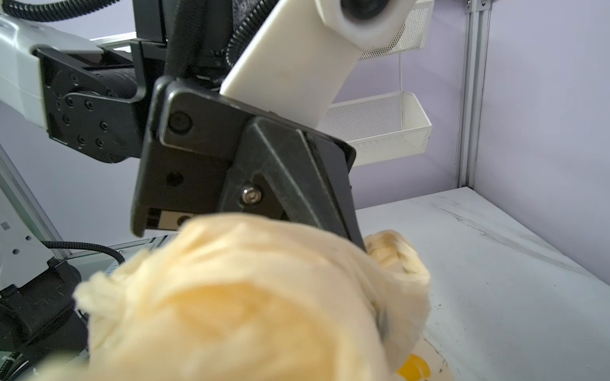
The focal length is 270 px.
For this image, determine the depth of the spot at pixel (396, 169). I need it in millimetres.
630 mm
which of the spot at pixel (247, 182) and the spot at pixel (37, 259) does the camera see from farther away
the spot at pixel (37, 259)
How much distance lies between the spot at pixel (174, 224) and the spot at pixel (37, 259), point to point? I need it in millimetres.
354 mm
At what distance from the camera does the spot at pixel (355, 40) appear? I need it in millimetres.
105 mm
What is the distance between the camera and the spot at pixel (247, 122)? I need it in millimetres.
105 mm
Camera-to-spot at pixel (174, 224) range? I need it in millimetres.
123 mm
Depth reading at the spot at pixel (531, 122)? I need it in millimetres.
434 mm
